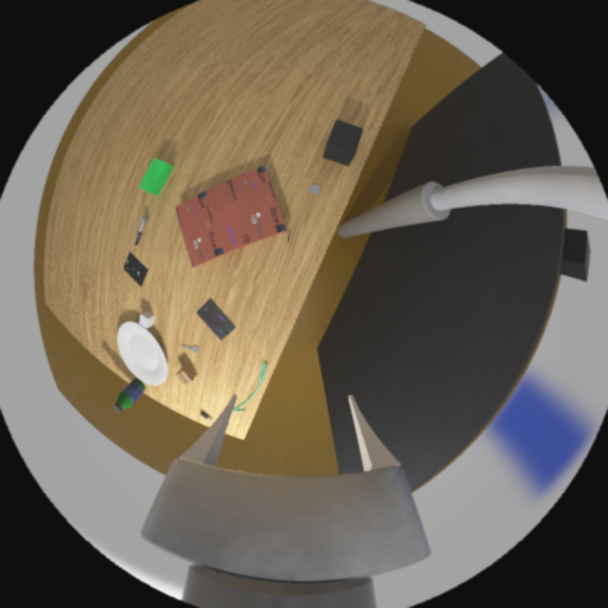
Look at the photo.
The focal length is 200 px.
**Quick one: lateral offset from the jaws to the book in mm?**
Left by 132 millimetres

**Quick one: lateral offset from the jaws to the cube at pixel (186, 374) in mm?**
Left by 278 millimetres

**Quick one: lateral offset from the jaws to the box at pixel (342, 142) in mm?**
Right by 78 millimetres

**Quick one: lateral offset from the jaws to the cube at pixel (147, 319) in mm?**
Left by 367 millimetres

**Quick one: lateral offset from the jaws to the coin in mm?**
Right by 31 millimetres

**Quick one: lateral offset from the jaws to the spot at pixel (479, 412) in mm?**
Right by 330 millimetres

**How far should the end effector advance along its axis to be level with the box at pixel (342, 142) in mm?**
Approx. 233 millimetres

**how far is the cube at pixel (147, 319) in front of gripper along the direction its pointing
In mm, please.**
Approx. 240 millimetres

